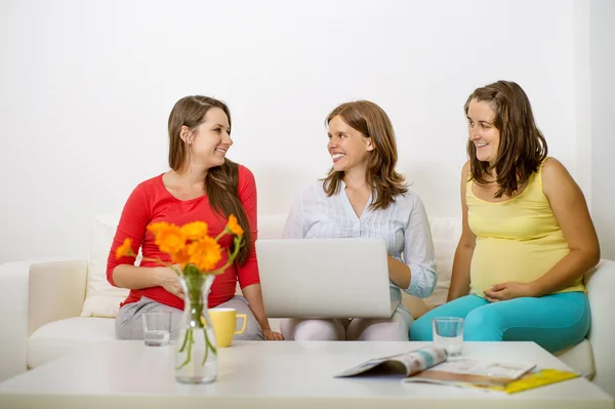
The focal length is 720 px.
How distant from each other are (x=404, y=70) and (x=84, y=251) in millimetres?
1748

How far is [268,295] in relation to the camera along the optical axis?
2064 millimetres

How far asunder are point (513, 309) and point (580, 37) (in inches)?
56.8

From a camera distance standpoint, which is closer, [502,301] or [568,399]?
[568,399]

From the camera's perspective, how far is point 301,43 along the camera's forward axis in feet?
11.0

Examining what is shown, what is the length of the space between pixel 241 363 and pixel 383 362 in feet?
1.19

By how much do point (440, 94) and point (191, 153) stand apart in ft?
4.04

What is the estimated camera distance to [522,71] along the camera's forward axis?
3.21 metres

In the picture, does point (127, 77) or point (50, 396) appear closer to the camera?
point (50, 396)

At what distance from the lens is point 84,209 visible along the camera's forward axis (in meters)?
3.47

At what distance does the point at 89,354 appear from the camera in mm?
1793

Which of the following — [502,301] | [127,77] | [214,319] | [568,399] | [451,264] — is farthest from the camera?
[127,77]

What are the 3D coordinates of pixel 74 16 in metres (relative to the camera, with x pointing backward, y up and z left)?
(-3.49, 0.91, 1.13)

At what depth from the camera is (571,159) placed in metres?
3.19

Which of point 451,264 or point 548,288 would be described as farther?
point 451,264

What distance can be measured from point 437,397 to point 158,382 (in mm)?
561

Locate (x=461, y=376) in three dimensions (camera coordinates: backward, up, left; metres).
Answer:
(-1.43, -0.34, -0.31)

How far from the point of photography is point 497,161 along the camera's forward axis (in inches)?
97.8

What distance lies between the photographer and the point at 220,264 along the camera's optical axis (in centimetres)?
254

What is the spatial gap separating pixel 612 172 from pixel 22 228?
270 centimetres

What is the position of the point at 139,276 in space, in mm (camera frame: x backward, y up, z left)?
(-2432, -242, 565)

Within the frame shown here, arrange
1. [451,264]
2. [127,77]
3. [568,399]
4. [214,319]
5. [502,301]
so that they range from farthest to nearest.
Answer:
1. [127,77]
2. [451,264]
3. [502,301]
4. [214,319]
5. [568,399]

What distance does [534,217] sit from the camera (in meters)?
2.43
